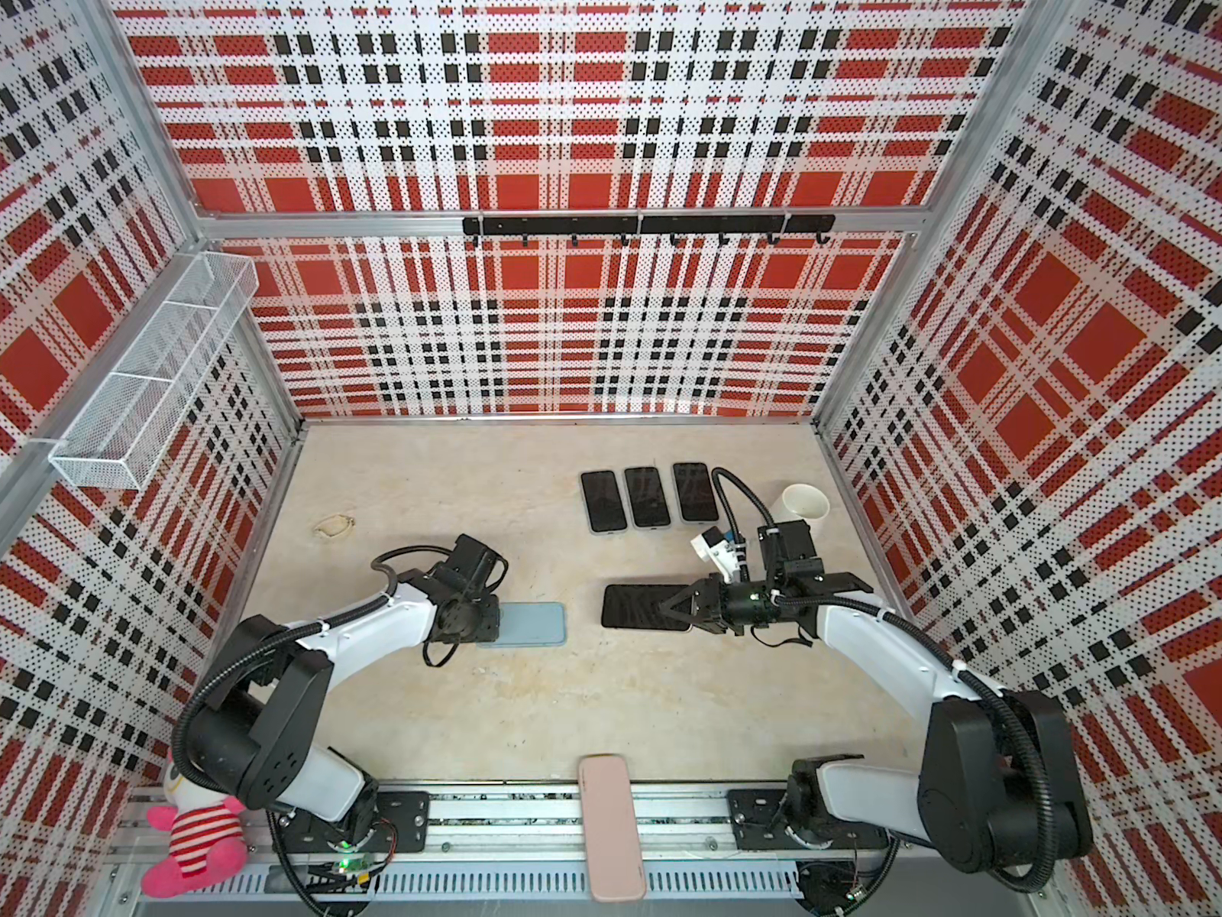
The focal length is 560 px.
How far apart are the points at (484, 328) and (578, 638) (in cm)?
61.5
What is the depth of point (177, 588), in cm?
88.1
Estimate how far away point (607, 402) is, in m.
1.281
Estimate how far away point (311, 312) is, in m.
1.062
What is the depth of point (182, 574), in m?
0.894
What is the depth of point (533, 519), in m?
1.078
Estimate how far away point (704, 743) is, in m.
0.823
